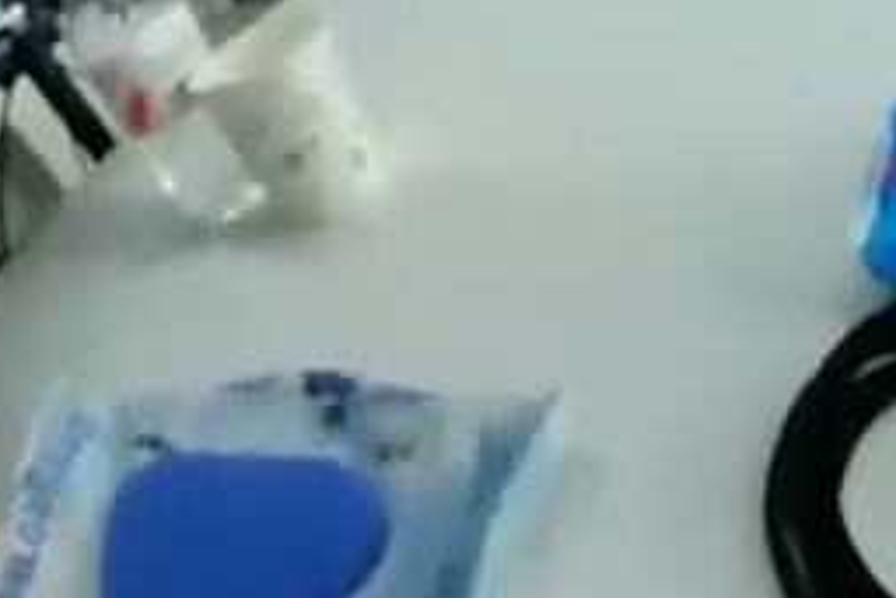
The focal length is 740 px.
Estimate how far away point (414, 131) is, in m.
0.359
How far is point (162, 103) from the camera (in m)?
0.319
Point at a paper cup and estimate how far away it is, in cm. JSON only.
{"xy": [274, 92], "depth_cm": 28.0}
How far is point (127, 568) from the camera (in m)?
0.222
